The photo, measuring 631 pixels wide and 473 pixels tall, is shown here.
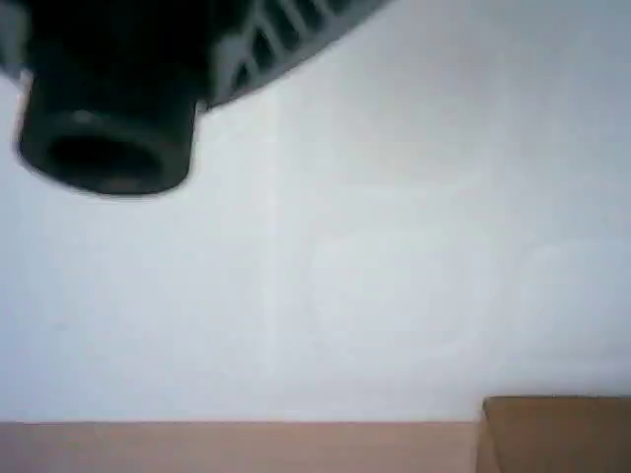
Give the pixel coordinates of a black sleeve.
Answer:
(105, 138)

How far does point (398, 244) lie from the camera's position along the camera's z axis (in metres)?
0.353

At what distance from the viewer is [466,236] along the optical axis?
349 mm

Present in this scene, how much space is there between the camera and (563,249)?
13.70 inches
